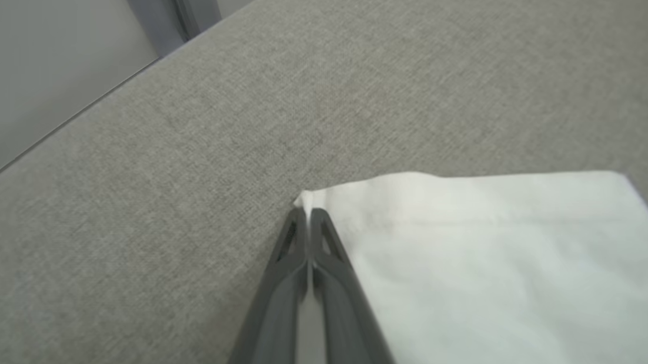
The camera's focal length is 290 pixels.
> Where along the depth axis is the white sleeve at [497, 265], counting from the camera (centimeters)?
Its depth is about 9.1 centimeters.
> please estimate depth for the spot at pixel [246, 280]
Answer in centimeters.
Maybe 8.7 centimeters.
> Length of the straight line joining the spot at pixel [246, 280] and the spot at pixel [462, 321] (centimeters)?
The distance is about 6.7 centimeters.
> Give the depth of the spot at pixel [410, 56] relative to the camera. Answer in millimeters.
The camera is 127 millimeters from the spot at pixel [410, 56].
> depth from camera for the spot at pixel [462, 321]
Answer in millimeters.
Around 85 millimeters.
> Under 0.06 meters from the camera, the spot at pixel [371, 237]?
no
